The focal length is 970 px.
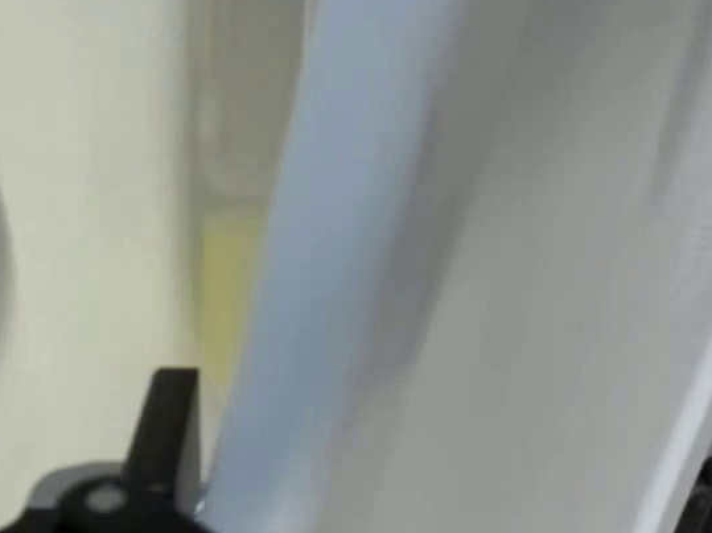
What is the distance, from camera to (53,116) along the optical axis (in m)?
0.24

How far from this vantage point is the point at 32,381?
11.31 inches

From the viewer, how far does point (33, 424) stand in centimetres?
29.7

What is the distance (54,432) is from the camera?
0.30 m

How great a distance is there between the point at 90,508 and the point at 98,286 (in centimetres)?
18.0

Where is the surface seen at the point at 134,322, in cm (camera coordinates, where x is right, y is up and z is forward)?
(-7.0, -1.8, 29.9)

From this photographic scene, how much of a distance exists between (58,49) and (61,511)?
0.15 metres

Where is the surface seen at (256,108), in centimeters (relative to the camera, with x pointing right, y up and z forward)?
(-2.9, 4.5, 27.7)

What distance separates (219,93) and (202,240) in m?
0.05

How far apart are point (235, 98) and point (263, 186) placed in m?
0.03

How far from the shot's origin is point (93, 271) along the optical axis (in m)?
0.28

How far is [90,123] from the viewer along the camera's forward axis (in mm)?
250

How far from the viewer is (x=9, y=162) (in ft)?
0.79

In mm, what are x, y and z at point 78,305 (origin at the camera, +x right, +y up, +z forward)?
(-82, -12, 281)

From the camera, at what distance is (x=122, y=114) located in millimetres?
255

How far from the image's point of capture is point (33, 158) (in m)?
0.24
